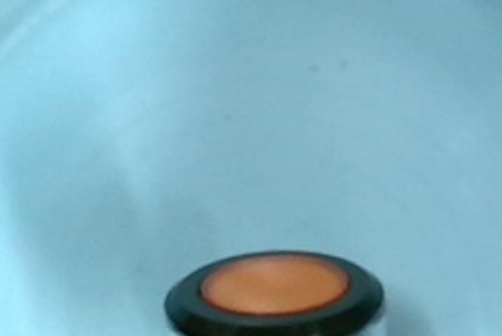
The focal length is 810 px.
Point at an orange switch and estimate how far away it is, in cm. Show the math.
Pixel: (273, 305)
Edges: (203, 284), (348, 284)
Apparent size = 348 - 203 = 145 px
Actual size ≈ 2.4 cm
Distance = focal length * actual size / apparent size = 810 * 2.4 / 145 = 13.4 cm
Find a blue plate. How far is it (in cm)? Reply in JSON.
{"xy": [40, 109], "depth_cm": 16.0}
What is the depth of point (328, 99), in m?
0.156
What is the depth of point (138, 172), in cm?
16.2
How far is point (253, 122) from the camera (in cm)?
15.8
